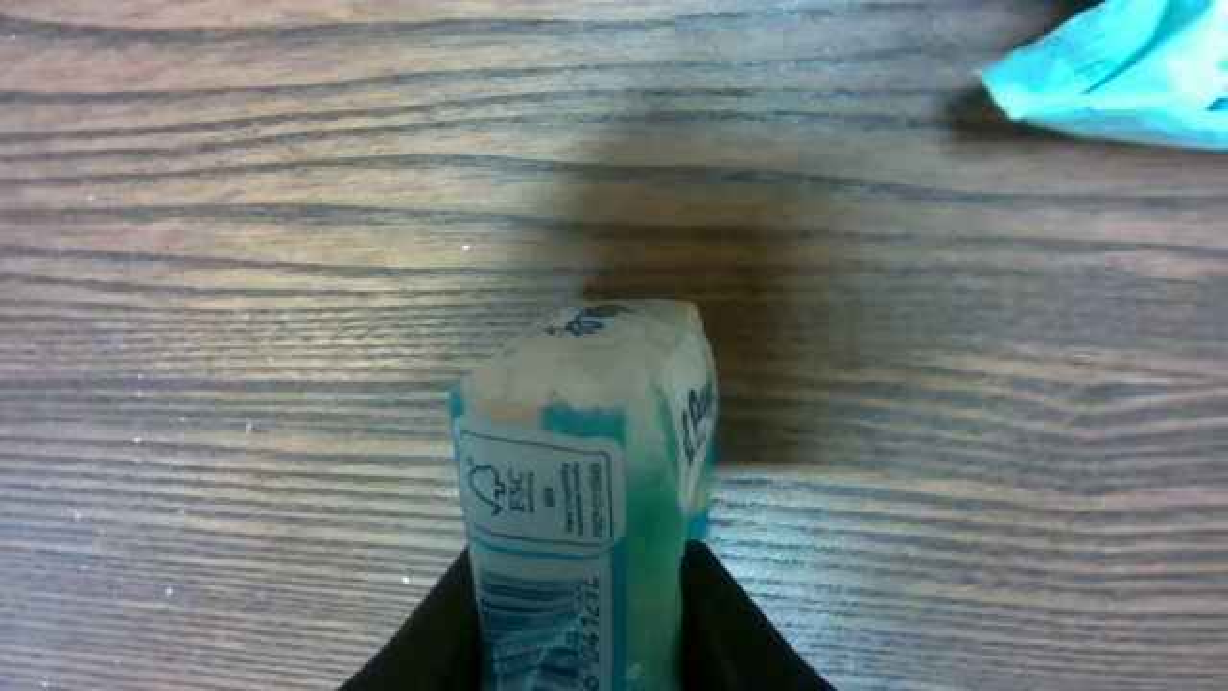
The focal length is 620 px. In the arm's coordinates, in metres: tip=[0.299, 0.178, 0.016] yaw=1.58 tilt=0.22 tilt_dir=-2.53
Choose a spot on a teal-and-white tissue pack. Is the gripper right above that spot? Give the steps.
Teal-and-white tissue pack: pixel (1119, 77)
Spot straight below the gripper: (607, 571)
Error right in the picture ≈ 0.059 m
Error up in the picture ≈ 0.069 m
Picture right, in the arm's axes = (cos(yaw), sin(yaw)) = (cos(1.58), sin(1.58)) = (-0.009, 1.000)
Picture up, in the arm's axes = (-sin(yaw), cos(yaw)) = (-1.000, -0.009)
Move = error right · picture right + error up · picture up = 0.059 · (-0.009, 1.000) + 0.069 · (-1.000, -0.009) = (-0.070, 0.058) m
Target = tip + move = (0.299, 0.178) + (-0.070, 0.058) = (0.229, 0.236) m
Distance to move = √((-0.070)² + 0.058²) = 0.091 m
Lined up (within 0.02 m)? 0.091 ≥ 0.02, so no
